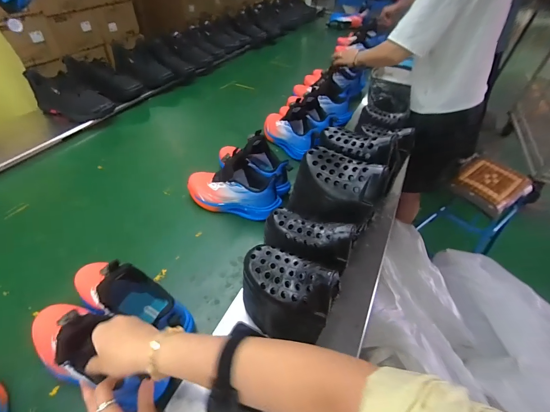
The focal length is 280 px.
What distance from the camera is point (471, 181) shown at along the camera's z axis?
4.164ft

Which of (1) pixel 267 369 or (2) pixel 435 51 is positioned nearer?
(1) pixel 267 369

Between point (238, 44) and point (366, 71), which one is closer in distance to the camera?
point (366, 71)

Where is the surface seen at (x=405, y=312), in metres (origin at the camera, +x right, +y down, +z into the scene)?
(0.411, 0.337, 0.891)

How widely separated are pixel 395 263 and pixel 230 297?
0.743 m

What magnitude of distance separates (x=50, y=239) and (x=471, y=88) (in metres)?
1.330

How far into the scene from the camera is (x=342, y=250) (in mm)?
430

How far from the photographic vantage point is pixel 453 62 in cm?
97.7

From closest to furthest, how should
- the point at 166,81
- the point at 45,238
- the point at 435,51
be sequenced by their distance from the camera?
the point at 45,238 < the point at 435,51 < the point at 166,81

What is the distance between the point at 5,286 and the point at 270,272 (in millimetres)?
564

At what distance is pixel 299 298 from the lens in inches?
15.73

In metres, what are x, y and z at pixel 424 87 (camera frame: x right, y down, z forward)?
(0.565, -0.447, 1.065)

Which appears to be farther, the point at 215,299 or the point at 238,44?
the point at 238,44

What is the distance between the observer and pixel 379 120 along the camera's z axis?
924mm

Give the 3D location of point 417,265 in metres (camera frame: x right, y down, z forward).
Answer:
(0.521, 0.217, 1.030)

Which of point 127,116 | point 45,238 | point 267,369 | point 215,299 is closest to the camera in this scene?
point 267,369

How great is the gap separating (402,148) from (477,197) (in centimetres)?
78.1

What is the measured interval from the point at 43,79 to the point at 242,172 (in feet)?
2.866

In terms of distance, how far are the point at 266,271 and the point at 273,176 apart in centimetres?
31.4

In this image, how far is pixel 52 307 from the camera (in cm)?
49.1

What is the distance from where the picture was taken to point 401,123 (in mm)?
935

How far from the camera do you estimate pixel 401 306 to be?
898 mm

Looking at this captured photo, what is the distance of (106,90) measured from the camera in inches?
43.23
